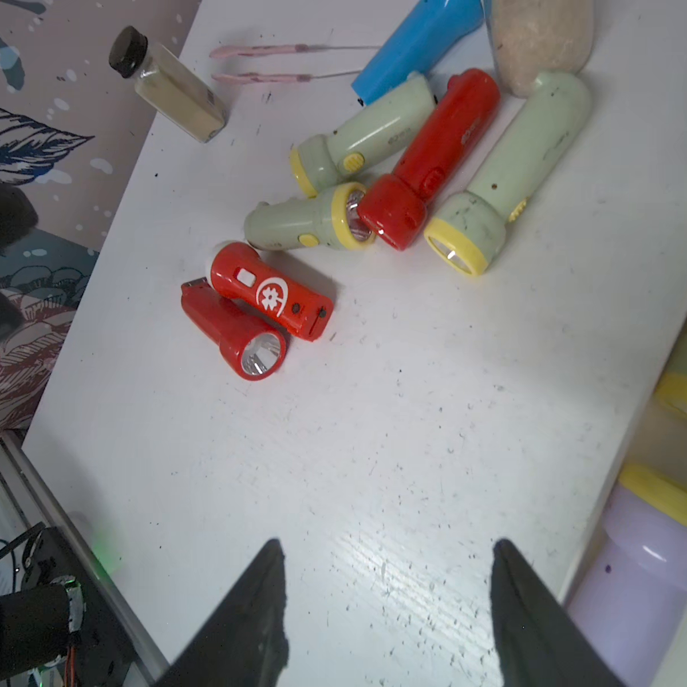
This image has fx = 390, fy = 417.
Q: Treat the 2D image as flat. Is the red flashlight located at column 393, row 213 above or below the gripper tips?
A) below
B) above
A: B
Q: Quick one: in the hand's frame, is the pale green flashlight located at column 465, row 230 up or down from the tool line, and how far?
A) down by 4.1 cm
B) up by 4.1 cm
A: B
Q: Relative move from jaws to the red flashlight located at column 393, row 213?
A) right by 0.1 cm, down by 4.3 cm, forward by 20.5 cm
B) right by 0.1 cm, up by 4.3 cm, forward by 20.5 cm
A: B
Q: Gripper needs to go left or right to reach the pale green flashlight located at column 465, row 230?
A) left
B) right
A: B
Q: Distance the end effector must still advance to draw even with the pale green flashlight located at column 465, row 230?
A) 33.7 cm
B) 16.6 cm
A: B
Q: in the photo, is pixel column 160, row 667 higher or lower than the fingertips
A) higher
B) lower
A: B
